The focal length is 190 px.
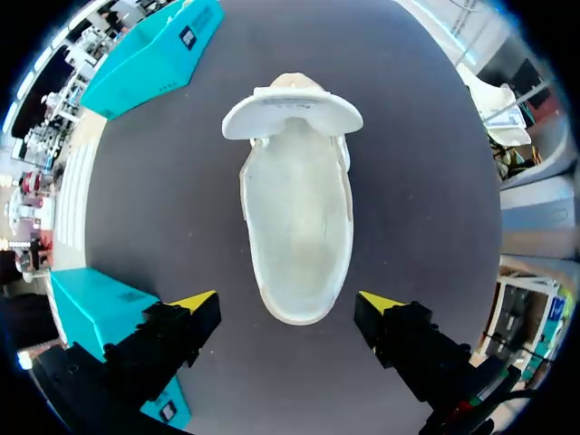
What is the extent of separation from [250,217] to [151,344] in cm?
10.9

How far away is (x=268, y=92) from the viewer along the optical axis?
2.89 inches

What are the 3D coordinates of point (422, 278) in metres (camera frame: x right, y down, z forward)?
(0.193, 0.081, 0.218)

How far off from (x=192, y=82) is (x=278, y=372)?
544mm

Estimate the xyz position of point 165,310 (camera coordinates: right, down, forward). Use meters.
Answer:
(-0.055, 0.039, 0.066)

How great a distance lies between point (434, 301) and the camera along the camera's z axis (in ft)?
0.698

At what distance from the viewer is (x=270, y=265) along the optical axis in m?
0.141

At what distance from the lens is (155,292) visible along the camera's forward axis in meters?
0.253

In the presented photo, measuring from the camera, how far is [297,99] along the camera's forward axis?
7.8 centimetres

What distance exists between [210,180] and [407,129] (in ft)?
1.014

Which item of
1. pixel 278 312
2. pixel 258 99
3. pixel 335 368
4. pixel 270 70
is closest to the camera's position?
pixel 258 99

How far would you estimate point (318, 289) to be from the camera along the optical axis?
0.441 feet

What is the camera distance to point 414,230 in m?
0.223

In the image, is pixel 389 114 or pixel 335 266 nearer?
pixel 335 266

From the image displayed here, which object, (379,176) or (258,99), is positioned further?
(379,176)

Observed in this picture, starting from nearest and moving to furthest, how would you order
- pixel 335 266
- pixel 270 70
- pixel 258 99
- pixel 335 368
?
pixel 258 99, pixel 335 266, pixel 335 368, pixel 270 70

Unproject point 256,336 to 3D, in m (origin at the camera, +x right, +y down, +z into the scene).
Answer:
(-0.045, 0.162, 0.235)

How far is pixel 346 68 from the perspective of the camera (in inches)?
9.70

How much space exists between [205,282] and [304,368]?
0.197 metres

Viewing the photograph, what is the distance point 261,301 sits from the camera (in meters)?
0.237

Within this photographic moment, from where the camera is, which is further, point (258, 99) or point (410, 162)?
point (410, 162)

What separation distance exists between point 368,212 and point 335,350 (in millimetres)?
198

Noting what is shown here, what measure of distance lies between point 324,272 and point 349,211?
50mm
